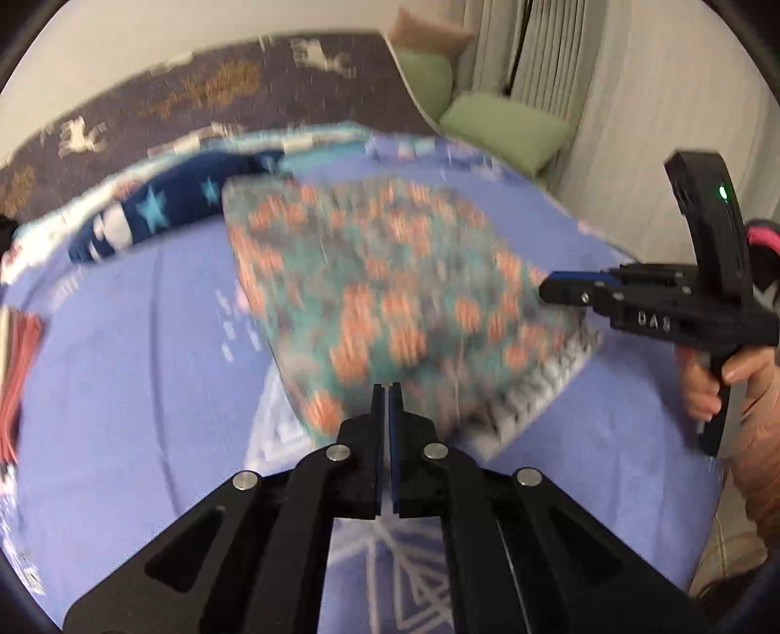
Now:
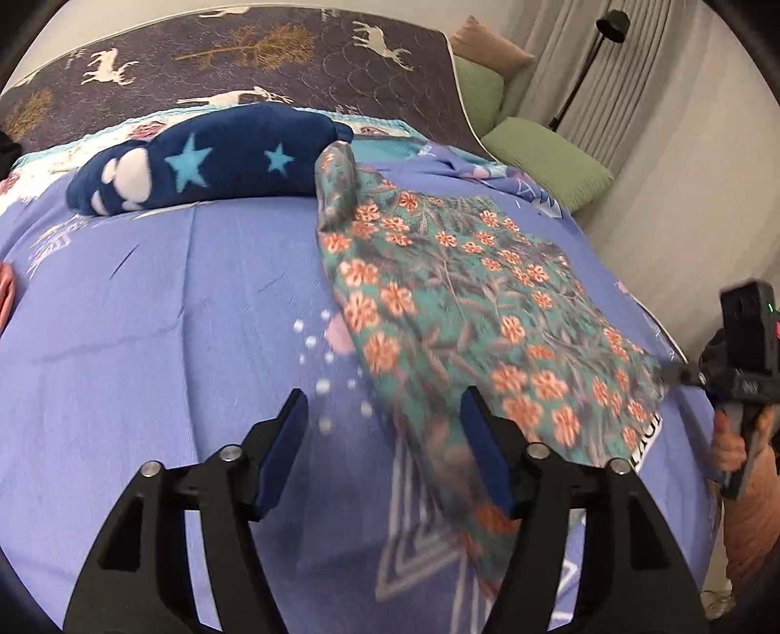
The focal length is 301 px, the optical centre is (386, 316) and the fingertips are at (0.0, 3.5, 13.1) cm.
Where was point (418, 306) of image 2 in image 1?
[285, 265]
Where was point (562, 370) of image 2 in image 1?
[419, 293]
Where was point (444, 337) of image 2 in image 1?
[304, 282]
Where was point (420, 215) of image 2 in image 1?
[317, 201]
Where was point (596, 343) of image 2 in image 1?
[482, 273]
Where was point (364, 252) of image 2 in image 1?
[254, 238]
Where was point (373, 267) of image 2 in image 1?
[257, 247]
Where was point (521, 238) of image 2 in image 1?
[417, 200]
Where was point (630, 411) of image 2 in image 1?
[520, 334]
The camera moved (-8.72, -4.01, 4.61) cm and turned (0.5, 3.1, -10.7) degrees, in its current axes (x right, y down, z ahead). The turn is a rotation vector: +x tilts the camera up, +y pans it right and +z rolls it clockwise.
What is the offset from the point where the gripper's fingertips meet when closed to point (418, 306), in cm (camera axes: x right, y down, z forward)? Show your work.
In image 1: (285, 265)
Lens distortion: small
Corrected for the turn = (285, 265) rotated by (-0.5, -3.1, 10.7) degrees = (278, 247)
Shift in x = 278 - 418 = -140 px
Pixels from centre = 278 - 386 = -108 px
Depth = (focal length * move right - pixels from centre * move ahead) / shift = (301 * (-8.72) - (-108) * 4.61) / (-140) = (-2624.72 - (-497.88)) / (-140) = -2126.84 / (-140) = 15.2 cm
Right of the camera = (x - centre x) * depth / focal length = (418 - 386) * 15.2 / 301 = 1.6 cm
Down from the camera = (y - centre y) * depth / focal length = (306 - 316) * 15.2 / 301 = -0.5 cm
From the fingertips = (right, down, depth) - fingertips = (1.6, -0.5, 15.2) - (0.0, 3.5, 13.1) = (1.6, -4.0, 2.1) cm
If I closed now, would that point be between the fingertips? no
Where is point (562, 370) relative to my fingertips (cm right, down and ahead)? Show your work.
In image 1: (419, 293)
Lens distortion: too large to triangulate
Depth: about 14.8 cm
Right of the camera: about 10.0 cm
Down from the camera: about 3.1 cm
From the fingertips = (right, down, depth) - fingertips = (10.0, 3.1, 14.8) - (0.0, 3.5, 13.1) = (10.0, -0.4, 1.7) cm
If I closed now, would that point be between the fingertips? no
